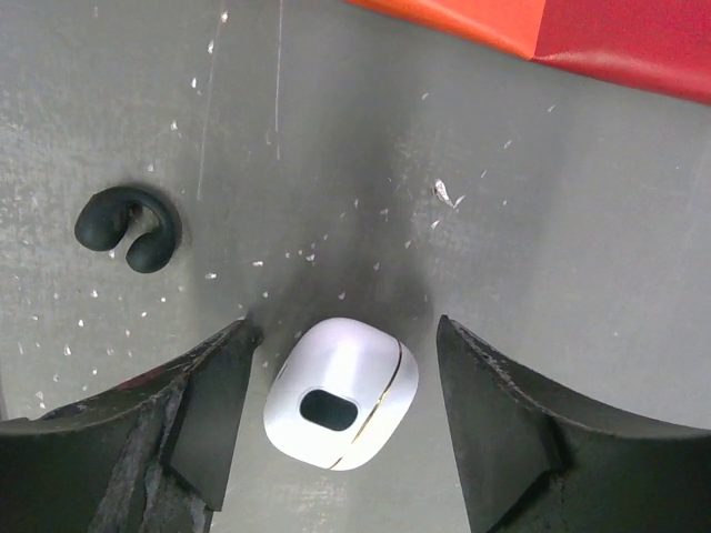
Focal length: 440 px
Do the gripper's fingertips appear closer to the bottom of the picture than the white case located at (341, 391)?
Nope.

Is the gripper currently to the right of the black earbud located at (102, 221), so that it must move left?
Yep.

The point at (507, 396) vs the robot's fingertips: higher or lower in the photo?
Lower.

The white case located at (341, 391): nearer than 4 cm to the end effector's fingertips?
Yep.

